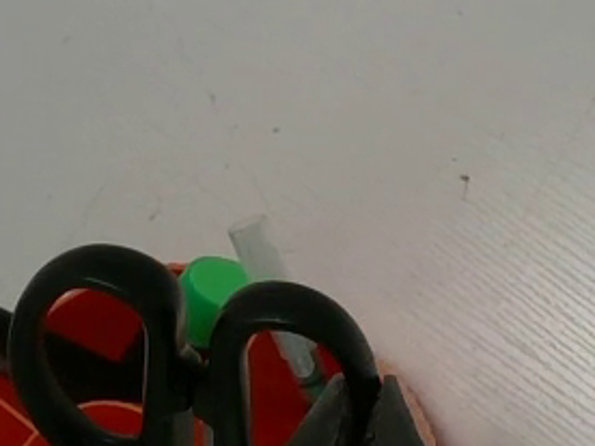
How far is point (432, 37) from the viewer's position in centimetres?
36.1

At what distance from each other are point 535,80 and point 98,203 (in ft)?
0.67

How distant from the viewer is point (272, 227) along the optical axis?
14.31 inches

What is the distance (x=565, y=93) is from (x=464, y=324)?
0.329ft

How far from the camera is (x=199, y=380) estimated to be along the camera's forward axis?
0.15m

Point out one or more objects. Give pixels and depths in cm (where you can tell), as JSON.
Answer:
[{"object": "scissors", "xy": [102, 367], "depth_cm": 24.6}, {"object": "green marker", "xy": [212, 289]}, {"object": "thin clear pen", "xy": [255, 240]}]

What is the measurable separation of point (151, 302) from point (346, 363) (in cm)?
3.2

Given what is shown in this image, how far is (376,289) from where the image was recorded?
1.105 ft

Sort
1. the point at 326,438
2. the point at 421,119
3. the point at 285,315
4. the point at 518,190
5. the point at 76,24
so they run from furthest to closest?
the point at 76,24 → the point at 421,119 → the point at 518,190 → the point at 285,315 → the point at 326,438

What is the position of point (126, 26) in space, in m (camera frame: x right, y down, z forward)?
(-0.081, -0.093, 0.428)

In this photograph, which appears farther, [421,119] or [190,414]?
[421,119]

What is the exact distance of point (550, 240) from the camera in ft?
1.03

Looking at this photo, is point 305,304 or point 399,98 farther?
point 399,98

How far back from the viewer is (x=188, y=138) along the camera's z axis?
394mm

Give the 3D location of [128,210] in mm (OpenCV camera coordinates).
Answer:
(-75, -5, 396)

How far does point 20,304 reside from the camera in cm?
14.6

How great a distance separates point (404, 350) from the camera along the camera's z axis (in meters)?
0.33

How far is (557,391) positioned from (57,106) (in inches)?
10.79
